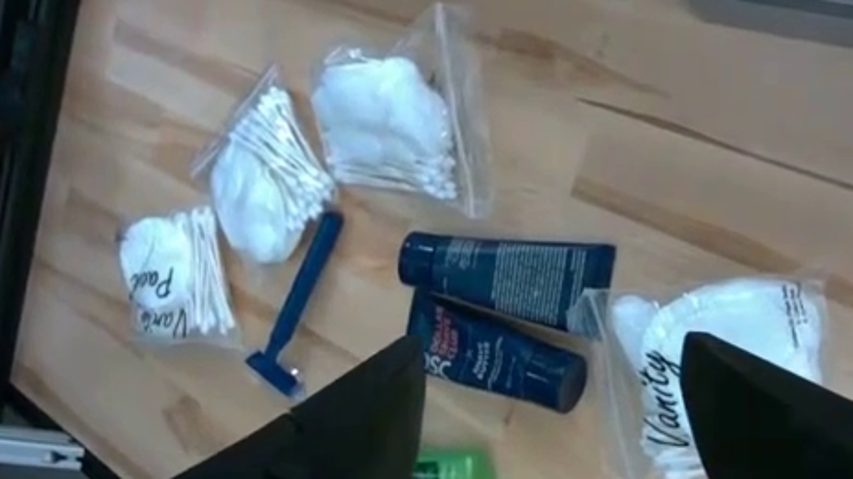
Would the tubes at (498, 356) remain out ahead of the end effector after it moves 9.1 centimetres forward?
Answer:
Yes
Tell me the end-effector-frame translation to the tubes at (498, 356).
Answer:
Left by 1.7 centimetres / down by 8.6 centimetres / forward by 15.9 centimetres
